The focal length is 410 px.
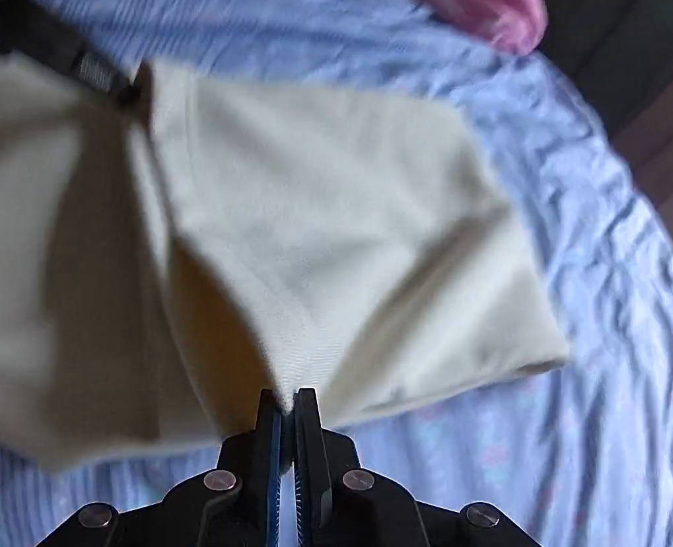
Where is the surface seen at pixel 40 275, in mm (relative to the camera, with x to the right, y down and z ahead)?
(-143, 0, 161)

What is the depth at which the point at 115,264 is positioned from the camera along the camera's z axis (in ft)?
0.575

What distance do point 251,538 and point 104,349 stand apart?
132 millimetres

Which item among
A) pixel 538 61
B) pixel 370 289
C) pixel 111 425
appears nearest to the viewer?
pixel 111 425

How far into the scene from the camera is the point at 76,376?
0.148m

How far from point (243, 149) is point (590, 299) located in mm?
369

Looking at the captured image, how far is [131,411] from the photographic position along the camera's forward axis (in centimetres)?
15.0

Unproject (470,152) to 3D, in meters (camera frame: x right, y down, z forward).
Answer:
(0.115, -0.102, 0.322)

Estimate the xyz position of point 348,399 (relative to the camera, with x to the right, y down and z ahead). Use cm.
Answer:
(0.6, 5.6, 17.7)

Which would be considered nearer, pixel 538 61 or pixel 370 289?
pixel 370 289

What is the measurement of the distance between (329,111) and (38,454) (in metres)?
0.275

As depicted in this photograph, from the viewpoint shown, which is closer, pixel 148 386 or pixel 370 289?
pixel 148 386

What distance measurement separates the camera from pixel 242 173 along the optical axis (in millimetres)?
215

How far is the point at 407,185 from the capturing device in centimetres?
28.0

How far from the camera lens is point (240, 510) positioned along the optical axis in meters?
0.067

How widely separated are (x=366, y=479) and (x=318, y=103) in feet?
0.855

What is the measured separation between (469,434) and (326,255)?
0.153 metres

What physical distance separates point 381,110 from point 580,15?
68.08 inches

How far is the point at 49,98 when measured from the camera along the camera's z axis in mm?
201

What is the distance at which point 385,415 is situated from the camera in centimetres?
19.3

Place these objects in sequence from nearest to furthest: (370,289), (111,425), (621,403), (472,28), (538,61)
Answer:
(111,425) < (370,289) < (621,403) < (472,28) < (538,61)

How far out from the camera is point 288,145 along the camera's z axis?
0.790ft

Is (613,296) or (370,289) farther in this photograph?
(613,296)
